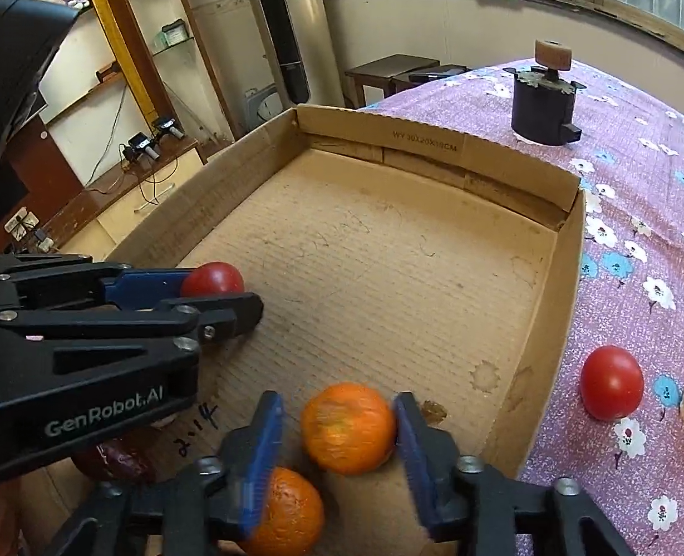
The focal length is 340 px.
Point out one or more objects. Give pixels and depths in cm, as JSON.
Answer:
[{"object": "orange", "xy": [348, 428], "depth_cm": 9.8}]

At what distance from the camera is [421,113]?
281 mm

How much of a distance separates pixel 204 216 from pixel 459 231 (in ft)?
0.506

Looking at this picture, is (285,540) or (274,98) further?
(274,98)

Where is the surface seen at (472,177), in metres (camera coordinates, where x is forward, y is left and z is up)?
(0.194, -0.080, 0.063)

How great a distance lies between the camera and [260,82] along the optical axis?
1800 millimetres

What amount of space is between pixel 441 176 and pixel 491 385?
5.35 inches

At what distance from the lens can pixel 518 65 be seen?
1.257 feet

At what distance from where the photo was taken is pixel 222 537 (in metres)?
0.058

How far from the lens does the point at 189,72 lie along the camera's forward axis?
1.489 meters

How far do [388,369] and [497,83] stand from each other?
0.369 meters

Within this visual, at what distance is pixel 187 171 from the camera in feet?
4.827

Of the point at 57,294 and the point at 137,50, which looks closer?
the point at 57,294

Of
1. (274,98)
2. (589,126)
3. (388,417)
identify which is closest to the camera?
(388,417)

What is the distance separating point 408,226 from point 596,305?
113 mm

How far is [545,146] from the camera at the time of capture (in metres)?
0.243

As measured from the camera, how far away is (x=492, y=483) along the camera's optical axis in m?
0.065

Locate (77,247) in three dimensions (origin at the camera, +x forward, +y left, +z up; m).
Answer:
(1.264, 1.241, 0.178)
